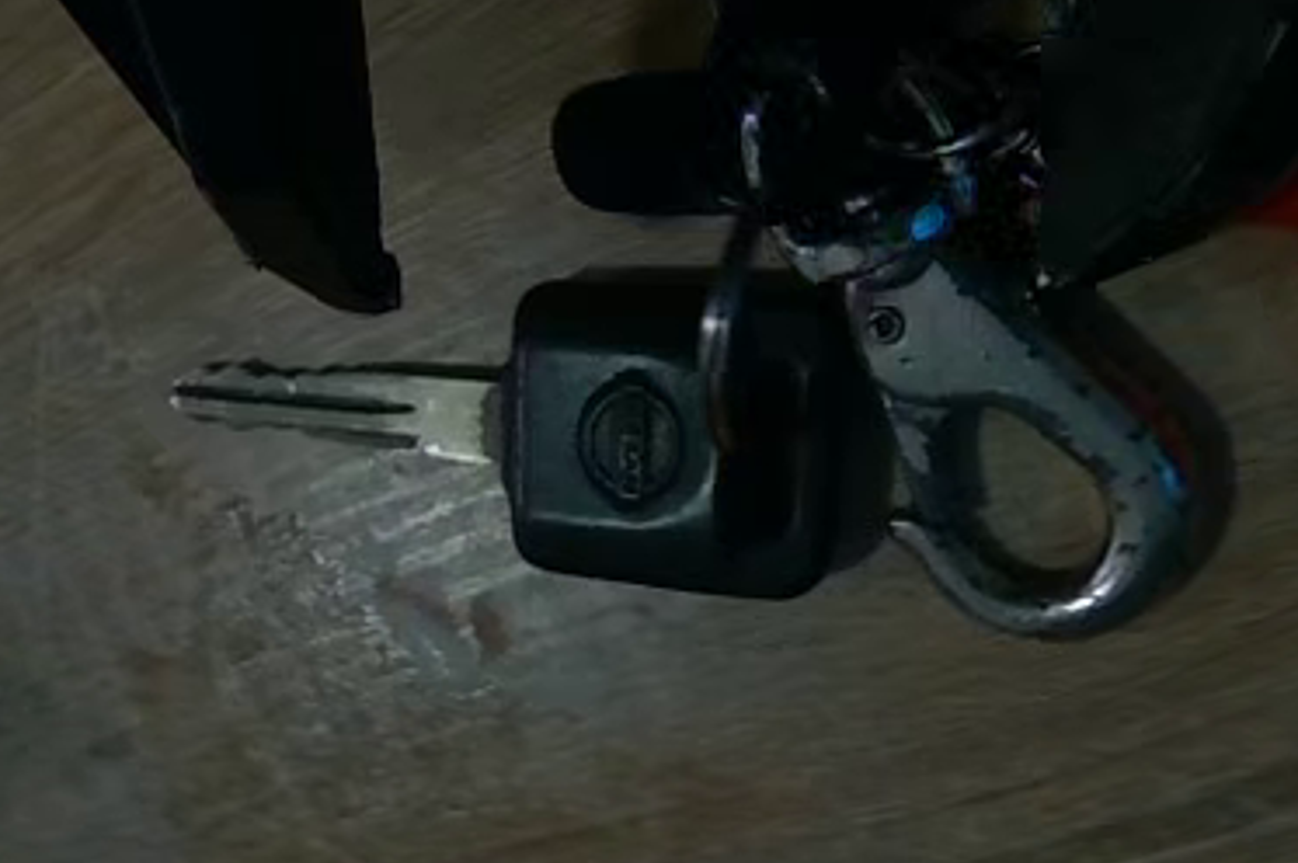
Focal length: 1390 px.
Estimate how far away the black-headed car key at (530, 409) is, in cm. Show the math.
Physical size ≈ 2.5 cm
Opposite edges: (530, 294), (530, 561)
Size in pixels = 561 - 294 = 267 px
Distance = focal length · physical size / size in pixels = 1390 · 2.5 / 267 = 13.0 cm
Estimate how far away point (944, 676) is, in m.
0.132
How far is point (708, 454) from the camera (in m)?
0.118
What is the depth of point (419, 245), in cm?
14.6
